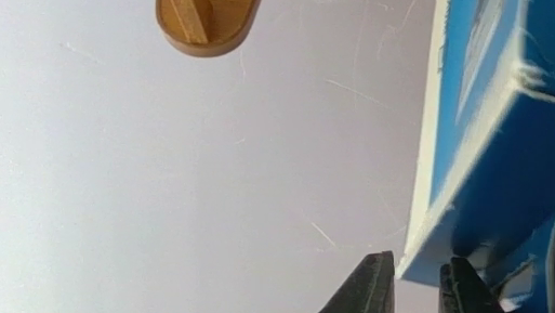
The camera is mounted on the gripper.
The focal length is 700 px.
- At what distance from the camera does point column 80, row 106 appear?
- About 0.466 m.
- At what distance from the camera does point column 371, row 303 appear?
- About 0.112 m.
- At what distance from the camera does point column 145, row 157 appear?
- About 0.468 m.
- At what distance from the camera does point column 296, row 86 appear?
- About 0.448 m.
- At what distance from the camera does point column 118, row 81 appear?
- About 0.461 m.
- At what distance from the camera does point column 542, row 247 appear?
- About 0.114 m.
